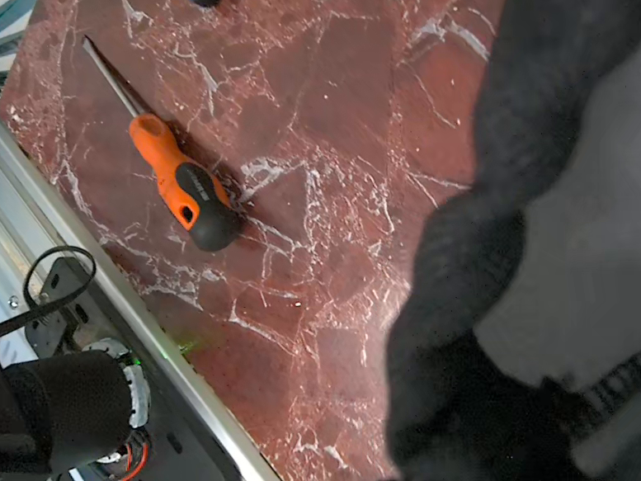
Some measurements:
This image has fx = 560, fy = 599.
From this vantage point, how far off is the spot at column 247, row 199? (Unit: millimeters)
333 millimeters

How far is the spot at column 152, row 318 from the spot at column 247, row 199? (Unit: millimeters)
107 millimeters

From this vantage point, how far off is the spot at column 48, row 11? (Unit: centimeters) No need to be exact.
44 centimeters

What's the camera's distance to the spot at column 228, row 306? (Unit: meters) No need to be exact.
0.34 meters

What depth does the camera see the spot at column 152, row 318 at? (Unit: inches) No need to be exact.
15 inches

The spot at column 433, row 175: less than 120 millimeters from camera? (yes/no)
no

